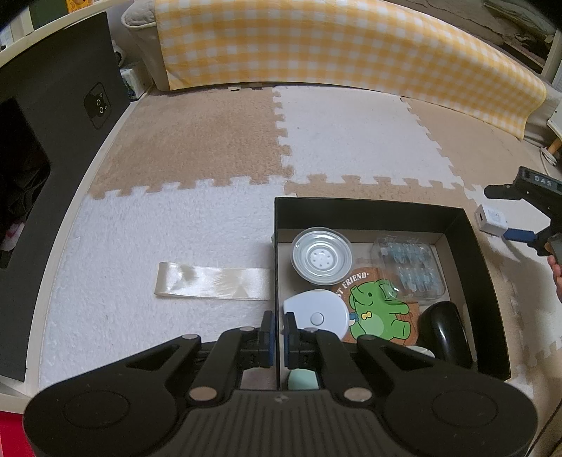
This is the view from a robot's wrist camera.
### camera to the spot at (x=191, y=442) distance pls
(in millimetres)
42

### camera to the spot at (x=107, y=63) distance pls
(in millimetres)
313

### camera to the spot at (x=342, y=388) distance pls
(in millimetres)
62

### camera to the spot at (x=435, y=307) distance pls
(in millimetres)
209

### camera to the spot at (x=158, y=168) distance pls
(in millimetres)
329

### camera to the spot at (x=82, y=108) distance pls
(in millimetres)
283

